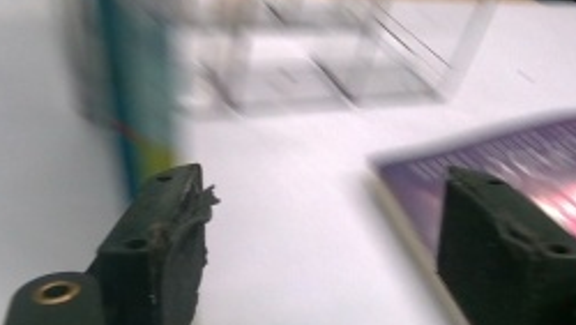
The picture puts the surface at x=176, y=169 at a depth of 9.8 centimetres.
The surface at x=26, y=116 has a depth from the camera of 24.4 centimetres.
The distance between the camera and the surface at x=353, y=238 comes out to 22.7 centimetres.
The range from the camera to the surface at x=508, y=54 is 44.3 centimetres.
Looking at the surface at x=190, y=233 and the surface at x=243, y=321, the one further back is the surface at x=243, y=321.
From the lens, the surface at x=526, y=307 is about 7.3 centimetres away.
